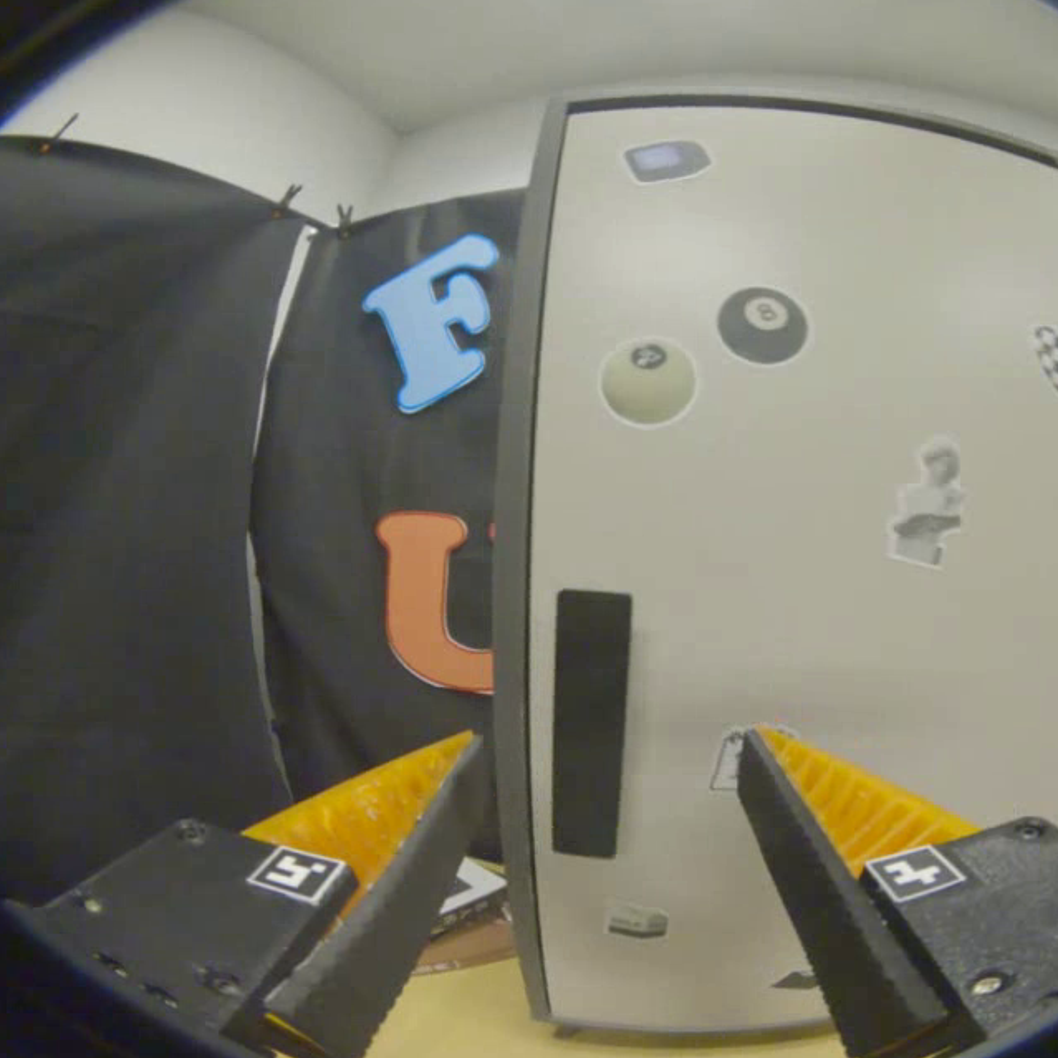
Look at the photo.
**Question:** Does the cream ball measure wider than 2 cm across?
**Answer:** yes

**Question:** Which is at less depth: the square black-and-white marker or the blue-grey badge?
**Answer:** the square black-and-white marker

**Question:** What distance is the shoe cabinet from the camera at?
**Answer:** 22.3 cm

